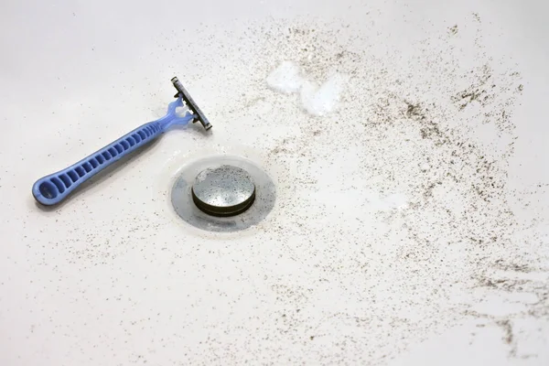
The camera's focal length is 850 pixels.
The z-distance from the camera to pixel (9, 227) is 45 cm.
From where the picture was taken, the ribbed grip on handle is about 48 cm away.
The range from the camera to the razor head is 52 cm.
